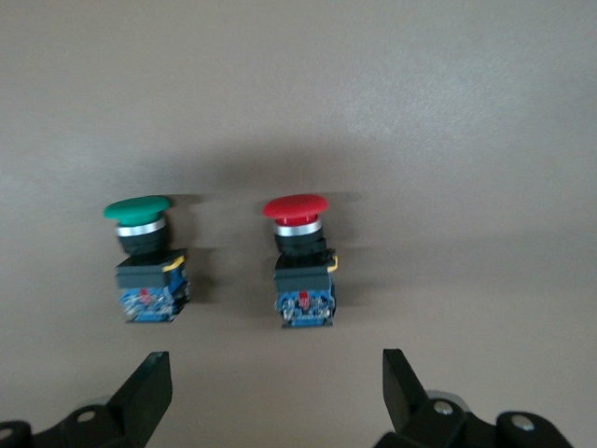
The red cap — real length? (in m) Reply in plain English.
Approximately 0.037 meters.
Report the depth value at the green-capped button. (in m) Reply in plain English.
It's roughly 0.220 meters from the lens.
